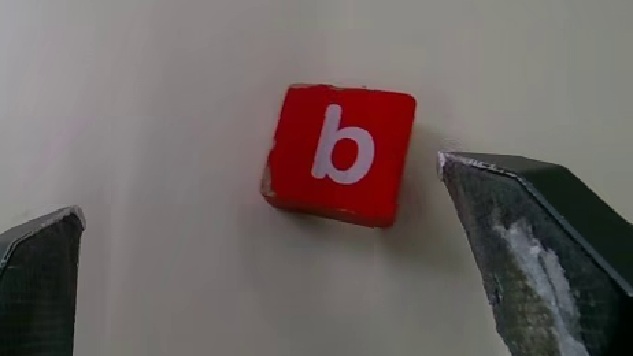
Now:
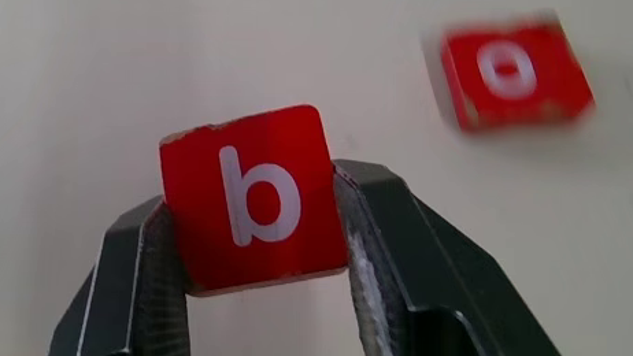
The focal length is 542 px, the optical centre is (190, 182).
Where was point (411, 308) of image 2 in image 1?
on the gripper
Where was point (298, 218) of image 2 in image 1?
moved
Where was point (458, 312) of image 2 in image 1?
on the gripper
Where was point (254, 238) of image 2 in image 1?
moved
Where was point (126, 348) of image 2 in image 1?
on the gripper
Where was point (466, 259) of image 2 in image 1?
on the gripper
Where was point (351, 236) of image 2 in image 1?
on the gripper
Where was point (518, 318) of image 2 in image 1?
on the gripper
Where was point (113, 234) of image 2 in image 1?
on the gripper
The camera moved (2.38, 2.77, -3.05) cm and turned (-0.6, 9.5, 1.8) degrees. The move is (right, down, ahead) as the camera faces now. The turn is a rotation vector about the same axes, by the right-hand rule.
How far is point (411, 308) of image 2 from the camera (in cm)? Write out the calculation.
Same point in image 1: it moves with the camera, so can't triangulate
Depth by eye ≈ 6.3 cm
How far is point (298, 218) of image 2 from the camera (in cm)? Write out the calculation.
Same point in image 1: it moved, so can't triangulate
Depth by eye ≈ 10.1 cm
